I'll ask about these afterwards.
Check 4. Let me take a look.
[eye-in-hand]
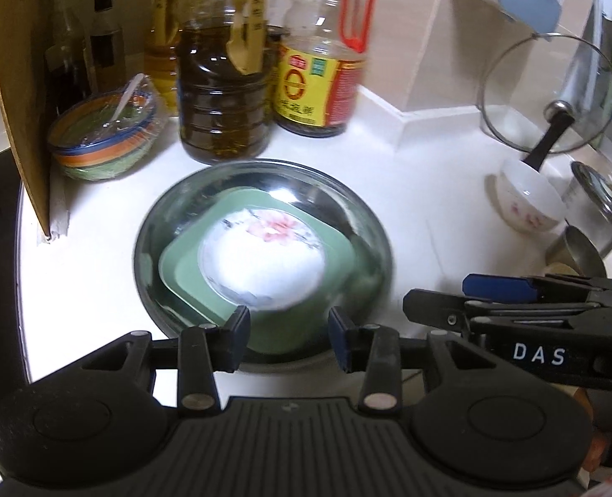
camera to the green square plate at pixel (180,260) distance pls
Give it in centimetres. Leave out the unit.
25.3
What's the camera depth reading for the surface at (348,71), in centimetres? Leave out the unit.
33.6
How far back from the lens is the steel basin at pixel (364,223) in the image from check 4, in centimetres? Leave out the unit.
28.2
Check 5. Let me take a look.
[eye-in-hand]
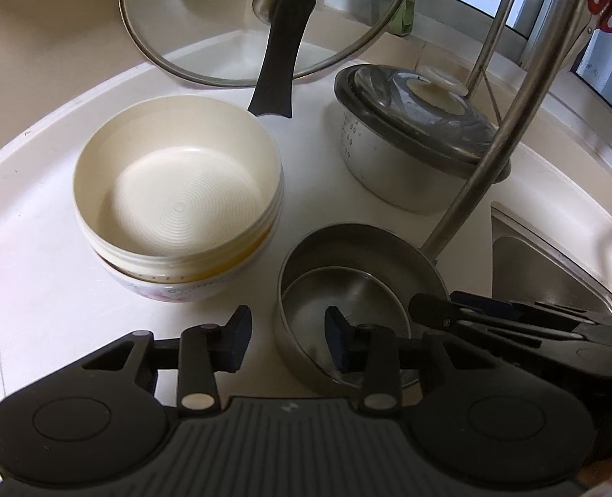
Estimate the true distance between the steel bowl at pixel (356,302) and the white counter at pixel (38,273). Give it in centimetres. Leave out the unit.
25.1
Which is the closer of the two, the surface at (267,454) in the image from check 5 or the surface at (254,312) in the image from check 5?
surface at (267,454) in the image from check 5
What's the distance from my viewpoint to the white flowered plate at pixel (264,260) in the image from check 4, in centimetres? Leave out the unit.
26.6
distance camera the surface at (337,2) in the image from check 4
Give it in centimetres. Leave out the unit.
27.6
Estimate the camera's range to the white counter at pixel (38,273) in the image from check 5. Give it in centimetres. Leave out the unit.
17.7
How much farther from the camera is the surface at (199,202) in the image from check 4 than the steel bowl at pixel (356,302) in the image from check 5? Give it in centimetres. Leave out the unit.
4.7
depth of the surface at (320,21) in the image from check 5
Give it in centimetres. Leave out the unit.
38.4
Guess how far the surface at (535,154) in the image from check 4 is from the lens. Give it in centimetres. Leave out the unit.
47.2
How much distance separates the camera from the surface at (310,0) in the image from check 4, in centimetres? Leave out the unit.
27.8
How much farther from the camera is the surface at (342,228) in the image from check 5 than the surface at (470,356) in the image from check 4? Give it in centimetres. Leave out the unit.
12.6
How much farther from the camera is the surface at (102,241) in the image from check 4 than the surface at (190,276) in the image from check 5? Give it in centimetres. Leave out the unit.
12.0
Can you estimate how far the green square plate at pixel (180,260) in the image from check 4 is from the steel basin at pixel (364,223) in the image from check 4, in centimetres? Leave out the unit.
16.6
